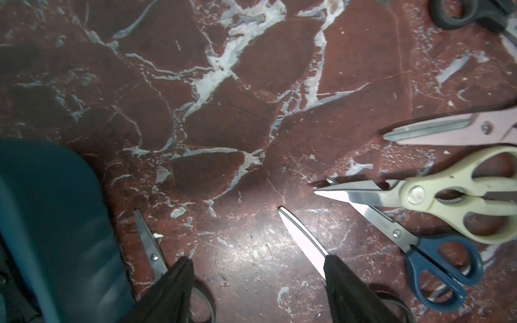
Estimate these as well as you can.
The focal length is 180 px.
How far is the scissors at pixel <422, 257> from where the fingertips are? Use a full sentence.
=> The scissors at pixel <422, 257> is located 163 mm from the end effector's fingertips.
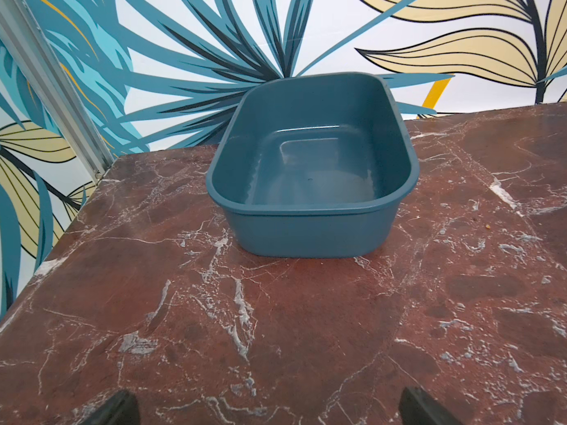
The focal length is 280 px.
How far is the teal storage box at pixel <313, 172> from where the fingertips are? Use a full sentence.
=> The teal storage box at pixel <313, 172> is located 273 mm from the end effector's fingertips.
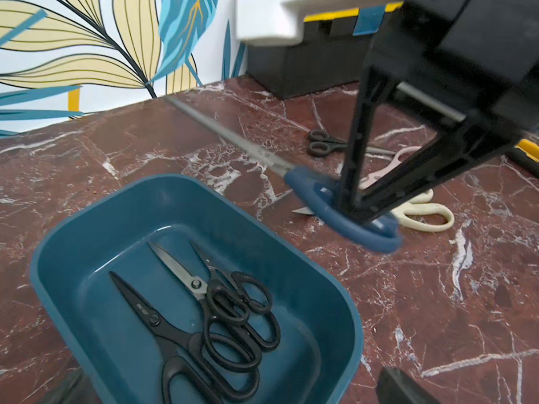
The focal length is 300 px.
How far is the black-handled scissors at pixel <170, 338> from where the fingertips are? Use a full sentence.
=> The black-handled scissors at pixel <170, 338> is located 175 mm from the end effector's fingertips.
